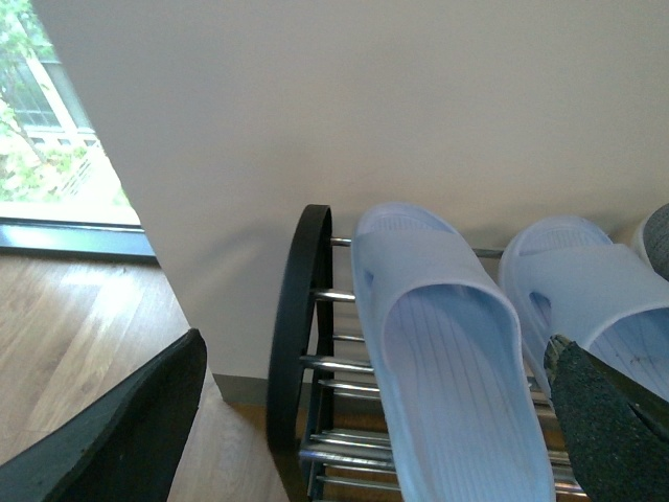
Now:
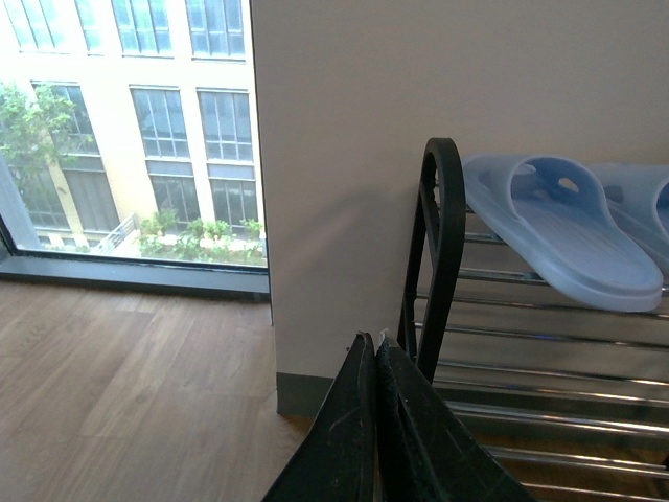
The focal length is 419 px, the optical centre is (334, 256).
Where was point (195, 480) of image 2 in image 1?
hidden
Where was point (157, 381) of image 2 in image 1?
[103, 366]
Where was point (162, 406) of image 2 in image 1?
hidden
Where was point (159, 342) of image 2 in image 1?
[106, 320]
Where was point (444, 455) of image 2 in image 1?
on the gripper
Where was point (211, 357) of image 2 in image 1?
[159, 336]
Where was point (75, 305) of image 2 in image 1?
[19, 278]
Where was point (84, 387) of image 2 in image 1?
[29, 375]
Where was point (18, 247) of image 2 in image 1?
out of view
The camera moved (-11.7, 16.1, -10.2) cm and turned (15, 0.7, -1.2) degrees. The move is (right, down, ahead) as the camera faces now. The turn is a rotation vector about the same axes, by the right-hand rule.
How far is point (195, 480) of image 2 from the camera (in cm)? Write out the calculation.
Match in image 1: hidden, so can't triangulate
Depth ≈ 66.5 cm
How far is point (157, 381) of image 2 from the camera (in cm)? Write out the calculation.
Match in image 1: (103, 366)
Lens distortion: small
With the camera's turn undone = (103, 366) rotated by (-15, -0.7, 1.2) degrees = (66, 491)
Shift in y = 491 − 381 = 110 px
Pixels from centre = 491 − 256 = 235 px
Depth = (focal length × move down − pixels from centre × move ahead) ÷ shift = (419 × 16.1 − 235 × (-10.2)) ÷ 110 = (6745.9 − (-2397)) ÷ 110 = 9142.9 ÷ 110 = 83.1 cm
